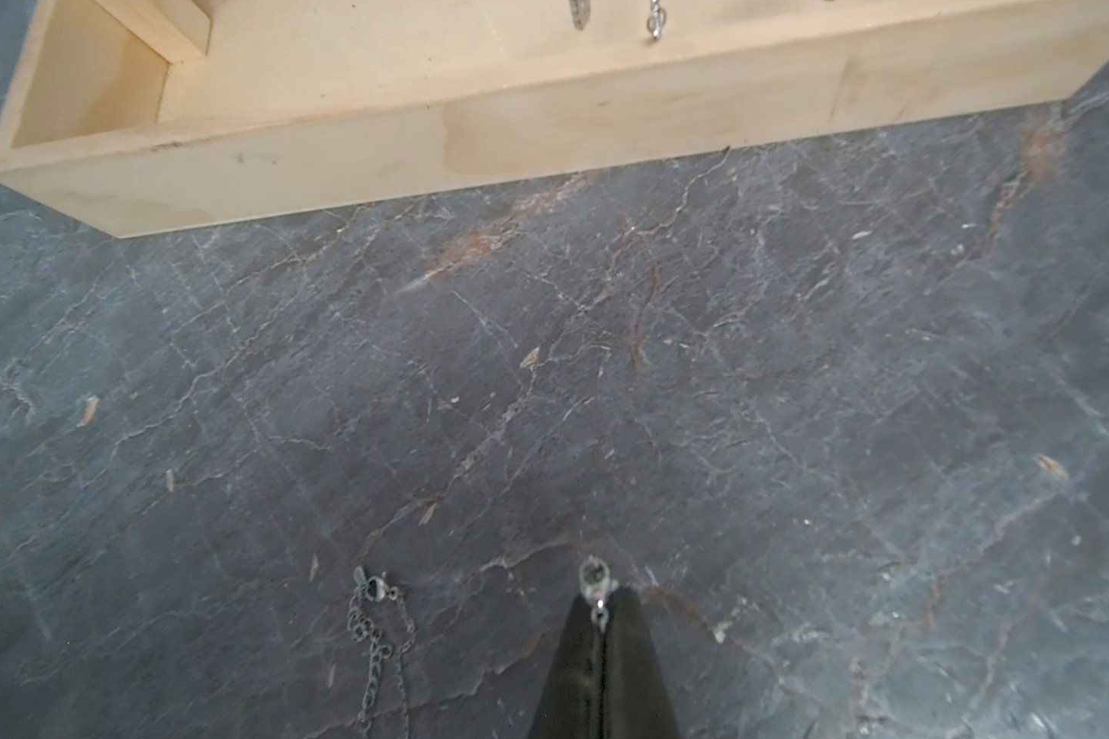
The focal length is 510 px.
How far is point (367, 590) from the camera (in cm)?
13.2
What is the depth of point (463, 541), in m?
0.133
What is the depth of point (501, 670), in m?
0.124
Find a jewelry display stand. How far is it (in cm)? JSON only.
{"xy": [281, 54], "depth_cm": 18.7}
